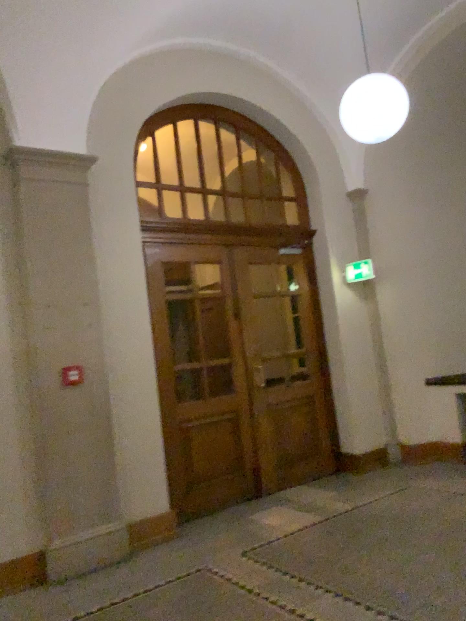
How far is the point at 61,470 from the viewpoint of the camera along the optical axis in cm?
394

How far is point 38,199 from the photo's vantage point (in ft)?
13.5

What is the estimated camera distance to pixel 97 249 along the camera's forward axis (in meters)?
4.50

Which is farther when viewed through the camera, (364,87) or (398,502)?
(398,502)

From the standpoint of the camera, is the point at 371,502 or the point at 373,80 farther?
the point at 371,502

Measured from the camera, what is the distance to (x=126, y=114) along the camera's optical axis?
4781 millimetres

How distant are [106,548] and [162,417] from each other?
1.23 metres

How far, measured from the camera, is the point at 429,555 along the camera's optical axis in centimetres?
352

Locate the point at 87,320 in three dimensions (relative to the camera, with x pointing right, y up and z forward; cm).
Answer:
(-118, -13, 424)

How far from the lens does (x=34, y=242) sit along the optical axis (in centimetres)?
405

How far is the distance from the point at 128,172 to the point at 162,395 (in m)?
2.10

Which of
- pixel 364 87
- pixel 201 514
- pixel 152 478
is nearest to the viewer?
pixel 364 87

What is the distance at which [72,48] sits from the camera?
418 cm

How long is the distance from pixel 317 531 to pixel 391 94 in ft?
11.1

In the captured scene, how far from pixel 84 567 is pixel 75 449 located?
2.84 feet

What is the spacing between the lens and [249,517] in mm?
4719

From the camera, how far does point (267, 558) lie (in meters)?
3.76

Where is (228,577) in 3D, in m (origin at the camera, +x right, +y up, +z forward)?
(-0.03, -1.85, 3.52)

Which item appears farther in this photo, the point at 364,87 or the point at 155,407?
the point at 155,407

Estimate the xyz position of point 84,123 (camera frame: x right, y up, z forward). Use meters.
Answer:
(-1.25, 1.53, 4.41)

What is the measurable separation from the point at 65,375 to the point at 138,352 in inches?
27.7

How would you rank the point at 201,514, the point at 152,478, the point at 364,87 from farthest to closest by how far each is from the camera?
the point at 201,514 > the point at 152,478 > the point at 364,87

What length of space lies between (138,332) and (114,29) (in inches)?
100
